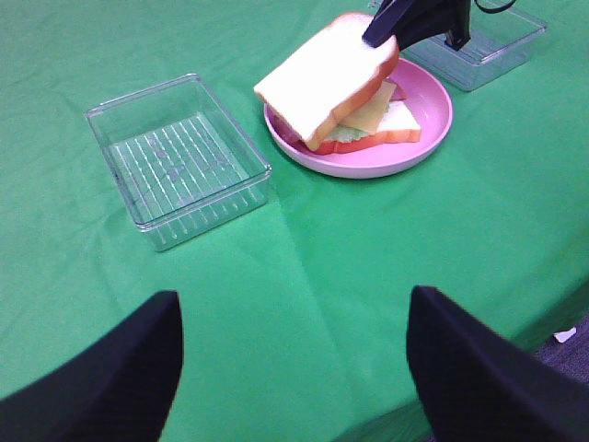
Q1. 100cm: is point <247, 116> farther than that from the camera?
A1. no

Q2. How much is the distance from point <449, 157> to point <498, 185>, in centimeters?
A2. Looks like 5.9cm.

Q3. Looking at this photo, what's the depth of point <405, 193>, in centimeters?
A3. Somewhere near 46.6cm.

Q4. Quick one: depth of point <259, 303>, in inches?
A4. That's 15.4in.

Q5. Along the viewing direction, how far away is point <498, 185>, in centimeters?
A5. Close to 47.0cm.

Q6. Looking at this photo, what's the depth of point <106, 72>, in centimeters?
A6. Depth: 62.4cm.

